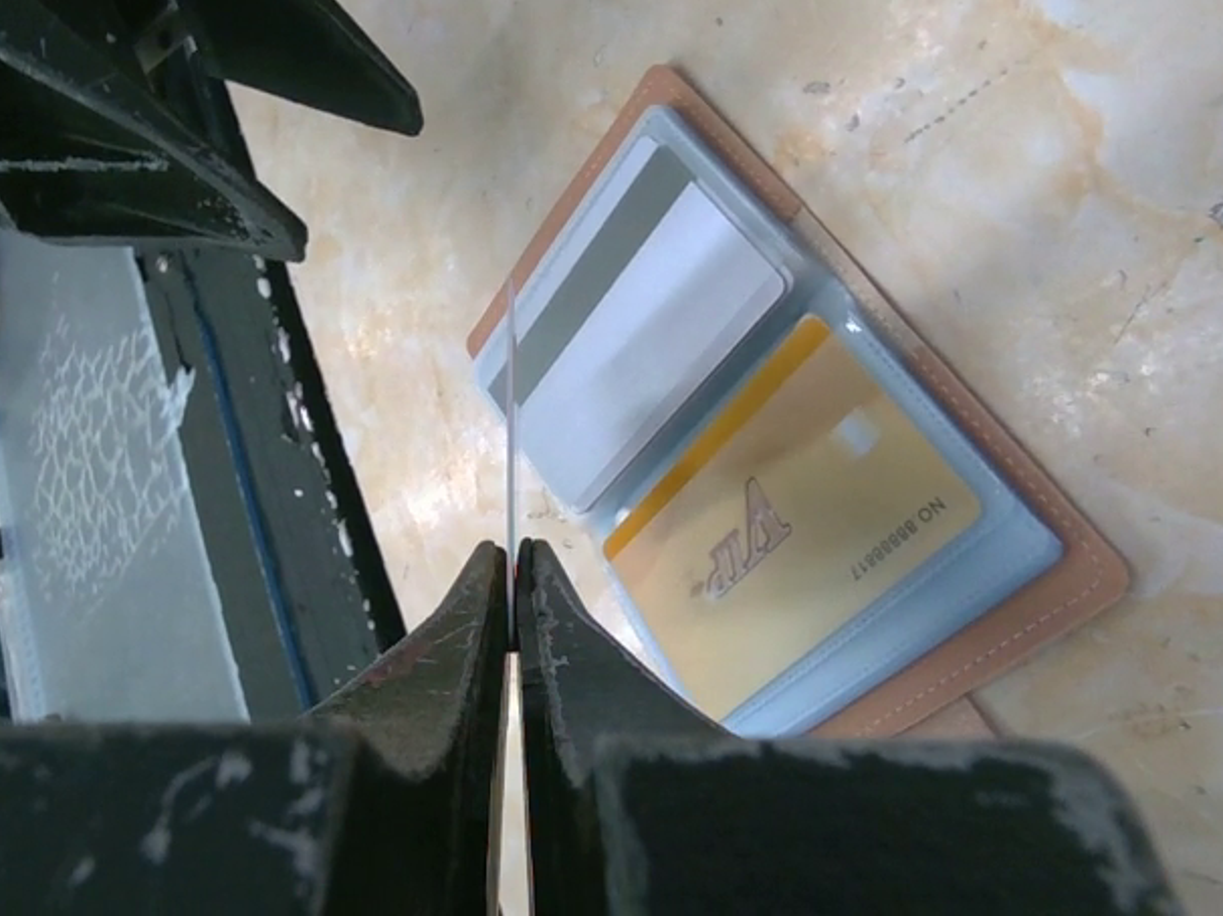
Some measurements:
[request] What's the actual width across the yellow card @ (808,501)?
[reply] About 0.052 m
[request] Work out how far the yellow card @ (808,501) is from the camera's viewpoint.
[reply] About 0.187 m
